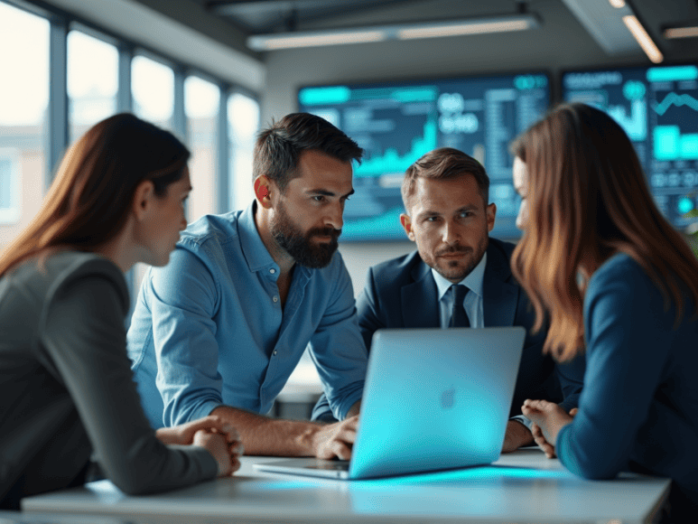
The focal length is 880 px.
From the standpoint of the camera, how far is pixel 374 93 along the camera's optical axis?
579 centimetres

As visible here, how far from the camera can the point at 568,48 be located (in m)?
5.52

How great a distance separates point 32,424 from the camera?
4.47ft

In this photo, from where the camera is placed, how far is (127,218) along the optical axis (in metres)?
1.49

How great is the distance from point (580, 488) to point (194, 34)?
4.41 meters

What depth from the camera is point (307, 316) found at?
2.31 meters

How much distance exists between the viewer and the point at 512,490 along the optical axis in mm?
1369

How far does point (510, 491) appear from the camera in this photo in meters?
1.36

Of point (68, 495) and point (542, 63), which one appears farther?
point (542, 63)

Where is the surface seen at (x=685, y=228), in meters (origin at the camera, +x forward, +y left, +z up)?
(5.25, -2.03, 0.20)

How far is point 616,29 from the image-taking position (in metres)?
4.85

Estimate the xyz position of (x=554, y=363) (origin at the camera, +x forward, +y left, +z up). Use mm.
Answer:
(2267, -535, -264)

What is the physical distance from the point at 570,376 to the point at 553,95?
371 centimetres

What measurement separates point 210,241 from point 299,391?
2.35 m

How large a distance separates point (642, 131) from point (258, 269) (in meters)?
3.72

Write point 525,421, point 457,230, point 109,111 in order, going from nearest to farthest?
point 525,421
point 457,230
point 109,111

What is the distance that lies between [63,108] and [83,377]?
353 cm

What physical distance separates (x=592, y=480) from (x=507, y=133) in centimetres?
433

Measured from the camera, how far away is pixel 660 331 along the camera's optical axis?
1.41 metres

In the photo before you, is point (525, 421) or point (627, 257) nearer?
point (627, 257)

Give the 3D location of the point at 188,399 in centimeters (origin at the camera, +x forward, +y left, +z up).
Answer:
(188, 34, -29)

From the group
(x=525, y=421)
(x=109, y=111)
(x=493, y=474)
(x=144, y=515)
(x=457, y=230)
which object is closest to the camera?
(x=144, y=515)

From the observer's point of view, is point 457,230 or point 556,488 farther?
point 457,230
